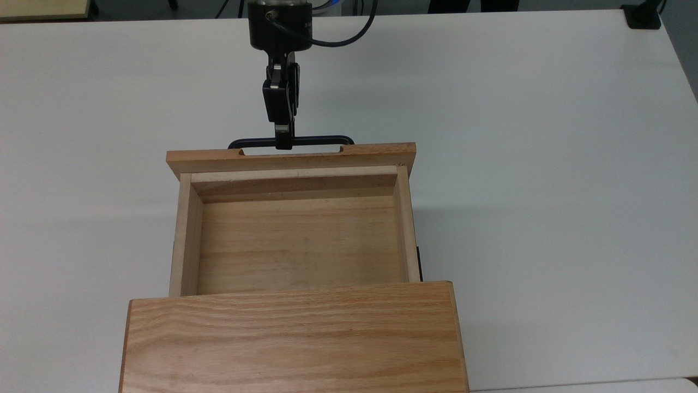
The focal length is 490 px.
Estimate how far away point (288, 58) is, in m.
0.578
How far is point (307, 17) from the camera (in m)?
0.562
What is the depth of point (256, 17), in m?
0.551
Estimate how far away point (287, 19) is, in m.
0.545
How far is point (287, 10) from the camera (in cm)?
54.1
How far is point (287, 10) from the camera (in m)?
0.541
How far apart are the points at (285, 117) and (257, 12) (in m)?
0.121
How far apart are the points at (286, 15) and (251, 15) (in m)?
0.044
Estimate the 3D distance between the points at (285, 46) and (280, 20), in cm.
2.9
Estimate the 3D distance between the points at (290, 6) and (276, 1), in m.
0.056
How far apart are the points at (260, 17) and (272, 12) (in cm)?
1.5
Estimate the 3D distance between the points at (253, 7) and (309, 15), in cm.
6.4
